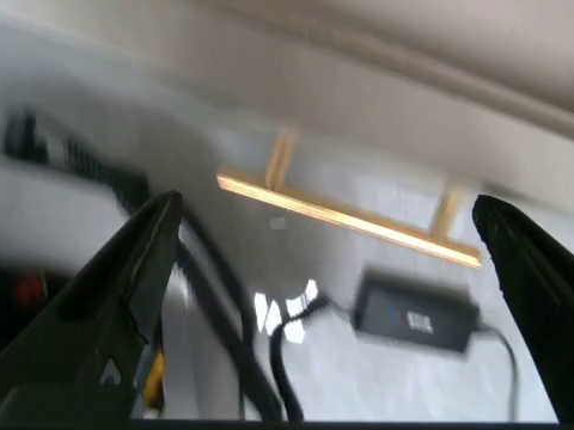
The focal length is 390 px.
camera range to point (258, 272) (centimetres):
72
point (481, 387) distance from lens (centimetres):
79
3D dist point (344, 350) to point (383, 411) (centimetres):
17
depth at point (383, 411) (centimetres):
80
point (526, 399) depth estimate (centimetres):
80
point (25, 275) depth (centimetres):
44
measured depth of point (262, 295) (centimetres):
73
